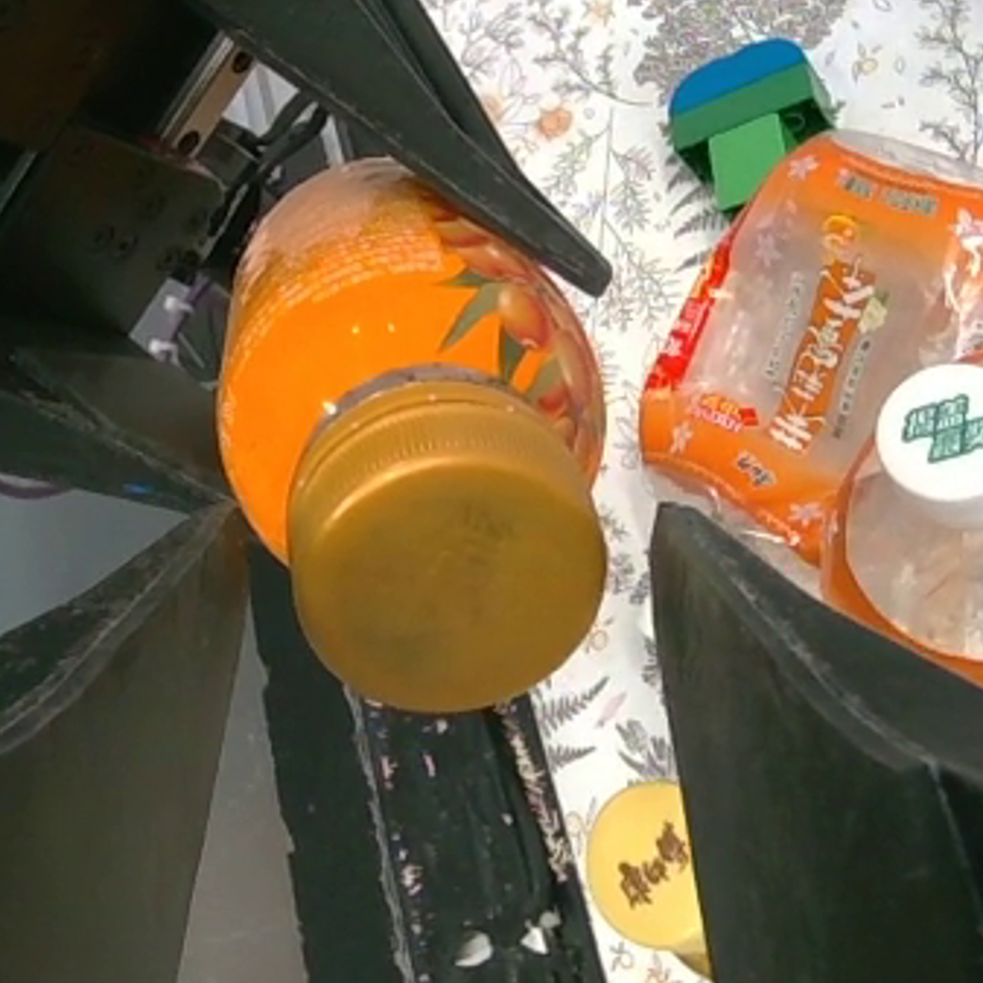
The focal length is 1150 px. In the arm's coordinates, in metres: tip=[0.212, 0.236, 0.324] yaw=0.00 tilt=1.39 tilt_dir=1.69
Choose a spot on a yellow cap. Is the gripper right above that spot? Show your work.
Yellow cap: pixel (447, 549)
Going straight down, the gripper lands at: (448, 527)
Error right in the picture ~ 0.005 m
Error up in the picture ~ -0.007 m
Picture right, in the arm's axes = (cos(yaw), sin(yaw)) = (cos(0.00), sin(0.00)) = (1.000, 0.000)
Picture up, in the arm's axes = (-sin(yaw), cos(yaw)) = (0.000, 1.000)
Move = error right * picture right + error up * picture up = 0.005 * (1.000, 0.000) + (-0.007) * (0.000, 1.000) = (0.005, -0.007) m
New position = tip + move = (0.212, 0.236) + (0.005, -0.007) = (0.217, 0.229) m
Distance to move = sqrt(0.005**2 + (-0.007)**2) = 0.009 m
Lined up (within 0.02 m)? 0.009 < 0.02, so yes
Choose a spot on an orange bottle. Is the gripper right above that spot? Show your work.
Orange bottle: pixel (409, 383)
Going straight down, the gripper lands at: (448, 527)
Error right in the picture ~ -0.003 m
Error up in the picture ~ 0.019 m
Picture right, in the arm's axes = (cos(yaw), sin(yaw)) = (cos(0.00), sin(0.00)) = (1.000, 0.000)
Picture up, in the arm's axes = (-sin(yaw), cos(yaw)) = (0.000, 1.000)
Move = error right * picture right + error up * picture up = -0.003 * (1.000, 0.000) + 0.019 * (0.000, 1.000) = (-0.003, 0.019) m
New position = tip + move = (0.212, 0.236) + (-0.003, 0.019) = (0.209, 0.255) m
Distance to move = sqrt((-0.003)**2 + 0.019**2) = 0.019 m
Lined up (within 0.02 m)? 0.019 < 0.02, so yes
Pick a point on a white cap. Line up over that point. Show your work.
White cap: pixel (961, 438)
Going straight down, the gripper lands at: (448, 527)
Error right in the picture ~ 0.048 m
Error up in the picture ~ 0.041 m
Picture right, in the arm's axes = (cos(yaw), sin(yaw)) = (cos(0.00), sin(0.00)) = (1.000, 0.000)
Picture up, in the arm's axes = (-sin(yaw), cos(yaw)) = (0.000, 1.000)
Move = error right * picture right + error up * picture up = 0.048 * (1.000, 0.000) + 0.041 * (0.000, 1.000) = (0.048, 0.041) m
New position = tip + move = (0.212, 0.236) + (0.048, 0.041) = (0.260, 0.277) m
Distance to move = sqrt(0.048**2 + 0.041**2) = 0.063 m
Already lined up (within 0.02 m)? 0.063 >= 0.02, so no
